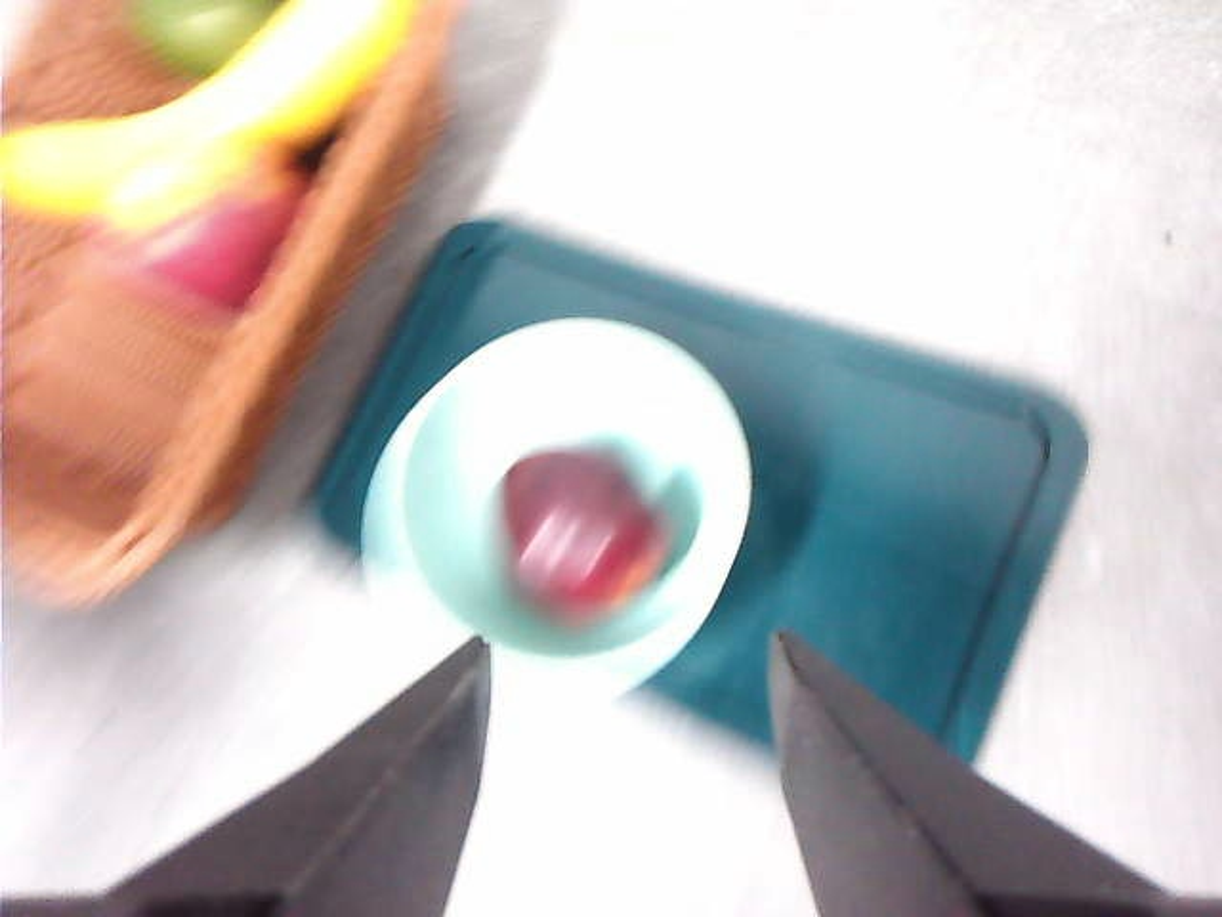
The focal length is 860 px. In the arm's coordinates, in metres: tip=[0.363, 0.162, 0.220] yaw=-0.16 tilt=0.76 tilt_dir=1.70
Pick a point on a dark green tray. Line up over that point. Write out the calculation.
Dark green tray: at (919, 476)
Spot straight below the gripper: (766, 732)
Error right in the picture ~ 0.058 m
Error up in the picture ~ 0.086 m
Picture right, in the arm's axes = (cos(yaw), sin(yaw)) = (cos(-0.16), sin(-0.16)) = (0.987, -0.159)
Picture up, in the arm's axes = (-sin(yaw), cos(yaw)) = (0.159, 0.987)
Move = error right * picture right + error up * picture up = 0.058 * (0.987, -0.159) + 0.086 * (0.159, 0.987) = (0.071, 0.076) m
Target = tip + move = (0.363, 0.162) + (0.071, 0.076) = (0.434, 0.238) m
Distance to move = sqrt(0.071**2 + 0.076**2) = 0.104 m
Lined up before the move (within 0.02 m)? 0.104 >= 0.02, so no
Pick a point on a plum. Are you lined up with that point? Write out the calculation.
Plum: at (587, 543)
Spot straight below the gripper: (766, 732)
Error right in the picture ~ -0.048 m
Error up in the picture ~ 0.053 m
Picture right, in the arm's axes = (cos(yaw), sin(yaw)) = (cos(-0.16), sin(-0.16)) = (0.987, -0.159)
Picture up, in the arm's axes = (-sin(yaw), cos(yaw)) = (0.159, 0.987)
Move = error right * picture right + error up * picture up = -0.048 * (0.987, -0.159) + 0.053 * (0.159, 0.987) = (-0.039, 0.060) m
Target = tip + move = (0.363, 0.162) + (-0.039, 0.060) = (0.324, 0.222) m
Distance to move = sqrt((-0.039)**2 + 0.060**2) = 0.072 m
Lined up (within 0.02 m)? 0.072 >= 0.02, so no
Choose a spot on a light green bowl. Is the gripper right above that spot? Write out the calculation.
Light green bowl: at (569, 381)
Spot straight below the gripper: (766, 732)
Error right in the picture ~ -0.061 m
Error up in the picture ~ 0.118 m
Picture right, in the arm's axes = (cos(yaw), sin(yaw)) = (cos(-0.16), sin(-0.16)) = (0.987, -0.159)
Picture up, in the arm's axes = (-sin(yaw), cos(yaw)) = (0.159, 0.987)
Move = error right * picture right + error up * picture up = -0.061 * (0.987, -0.159) + 0.118 * (0.159, 0.987) = (-0.041, 0.126) m
Target = tip + move = (0.363, 0.162) + (-0.041, 0.126) = (0.322, 0.288) m
Distance to move = sqrt((-0.041)**2 + 0.126**2) = 0.133 m
Lined up (within 0.02 m)? 0.133 >= 0.02, so no
